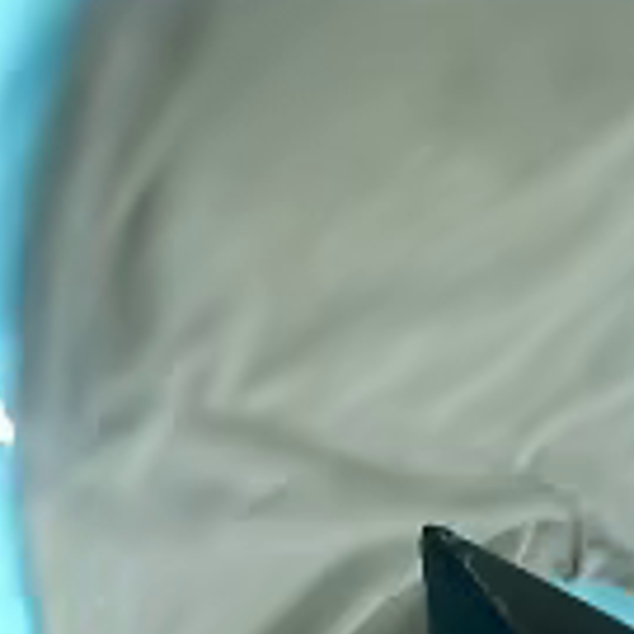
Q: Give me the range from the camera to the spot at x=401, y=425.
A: Its depth is about 27.9cm.
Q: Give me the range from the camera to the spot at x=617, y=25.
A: Its depth is about 24.1cm.
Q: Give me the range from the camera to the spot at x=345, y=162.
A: Its depth is about 21.9cm.
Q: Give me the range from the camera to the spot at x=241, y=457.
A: Its depth is about 25.1cm.
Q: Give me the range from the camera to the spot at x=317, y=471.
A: Its depth is about 27.0cm.
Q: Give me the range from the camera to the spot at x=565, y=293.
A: Its depth is about 28.7cm.
